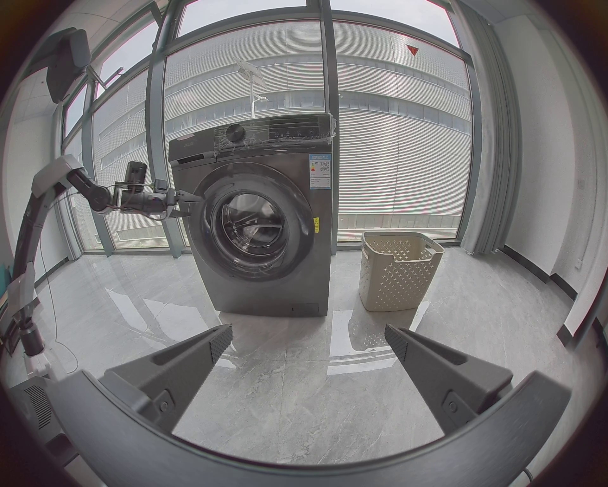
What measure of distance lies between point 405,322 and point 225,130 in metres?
1.11

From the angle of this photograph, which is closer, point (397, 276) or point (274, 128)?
point (274, 128)

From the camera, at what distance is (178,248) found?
138.5 centimetres

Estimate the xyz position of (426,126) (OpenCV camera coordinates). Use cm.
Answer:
(101.9, -97.4, 99.3)

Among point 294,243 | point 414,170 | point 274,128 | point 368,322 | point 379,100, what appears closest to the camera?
point 274,128

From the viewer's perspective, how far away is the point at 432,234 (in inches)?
57.20

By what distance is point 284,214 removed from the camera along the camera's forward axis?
55.4 centimetres

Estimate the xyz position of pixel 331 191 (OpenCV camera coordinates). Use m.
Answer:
(0.087, -0.166, 0.515)

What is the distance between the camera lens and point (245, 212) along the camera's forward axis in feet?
1.96

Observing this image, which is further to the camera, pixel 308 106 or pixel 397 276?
pixel 308 106

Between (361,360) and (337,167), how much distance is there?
1.11 meters

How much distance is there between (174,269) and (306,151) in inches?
56.72

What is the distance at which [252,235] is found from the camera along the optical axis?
63.9 cm

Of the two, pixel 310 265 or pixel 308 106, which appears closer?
pixel 310 265

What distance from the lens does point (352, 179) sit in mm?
1236

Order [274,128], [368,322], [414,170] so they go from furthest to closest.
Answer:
[414,170]
[368,322]
[274,128]

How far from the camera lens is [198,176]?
19.52 inches

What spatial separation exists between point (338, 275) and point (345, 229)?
0.48 meters

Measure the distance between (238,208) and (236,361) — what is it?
2.034 ft

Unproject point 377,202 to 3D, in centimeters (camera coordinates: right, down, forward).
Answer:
(62.5, -35.1, 131.8)

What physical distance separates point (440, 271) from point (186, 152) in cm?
166.5

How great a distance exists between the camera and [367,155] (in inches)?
45.10

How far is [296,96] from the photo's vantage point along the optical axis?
0.97 m
